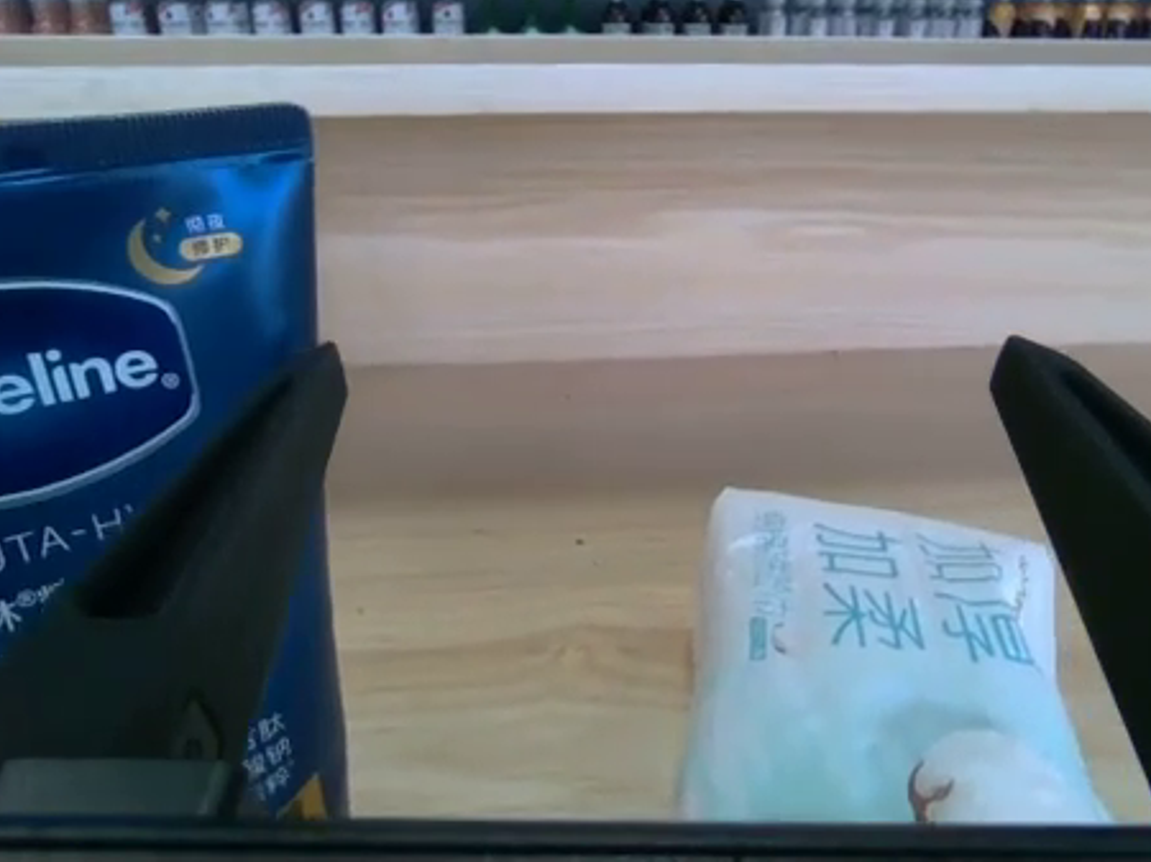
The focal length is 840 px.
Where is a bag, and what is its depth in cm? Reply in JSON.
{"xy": [881, 709], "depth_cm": 18.0}
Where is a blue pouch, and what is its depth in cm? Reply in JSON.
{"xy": [6, 425], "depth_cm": 9.9}
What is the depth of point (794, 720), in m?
0.179
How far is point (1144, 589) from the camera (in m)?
0.088
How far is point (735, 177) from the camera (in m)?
0.404
